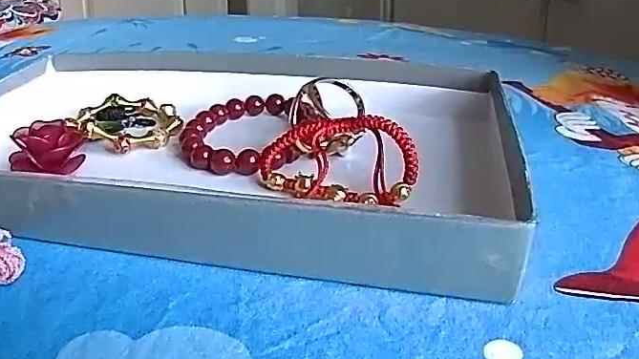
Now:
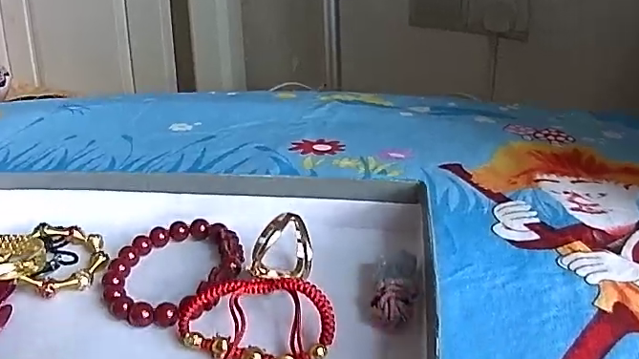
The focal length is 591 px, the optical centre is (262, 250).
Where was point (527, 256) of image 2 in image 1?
[591, 151]
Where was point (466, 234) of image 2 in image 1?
[531, 130]
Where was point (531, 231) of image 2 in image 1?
[592, 134]
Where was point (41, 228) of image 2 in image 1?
[112, 99]
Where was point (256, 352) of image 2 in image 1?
[340, 190]
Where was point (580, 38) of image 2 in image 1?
[628, 3]
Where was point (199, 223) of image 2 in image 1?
[274, 98]
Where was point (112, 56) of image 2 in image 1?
out of view
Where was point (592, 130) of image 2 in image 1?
out of view
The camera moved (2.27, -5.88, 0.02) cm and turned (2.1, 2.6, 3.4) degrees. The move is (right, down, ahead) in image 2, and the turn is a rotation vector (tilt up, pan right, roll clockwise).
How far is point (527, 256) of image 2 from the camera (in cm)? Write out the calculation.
Match in image 1: (591, 151)
Lens distortion: too large to triangulate
Depth by eye ≈ 30.3 cm
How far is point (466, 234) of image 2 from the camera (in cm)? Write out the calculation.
Match in image 1: (531, 130)
Lens distortion: too large to triangulate
Depth by eye ≈ 32.5 cm
